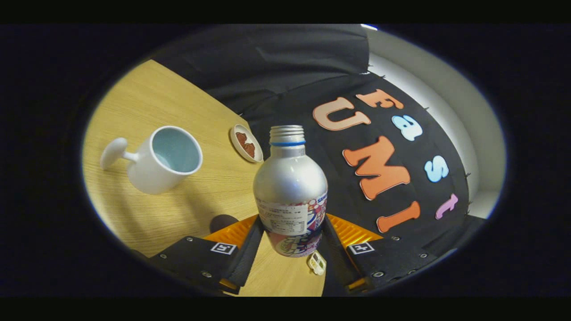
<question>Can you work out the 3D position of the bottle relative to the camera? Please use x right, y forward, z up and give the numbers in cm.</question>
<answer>(0.1, 10.2, -1.2)</answer>
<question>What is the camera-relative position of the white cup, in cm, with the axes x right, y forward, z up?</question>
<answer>(-21.4, 18.4, 1.3)</answer>
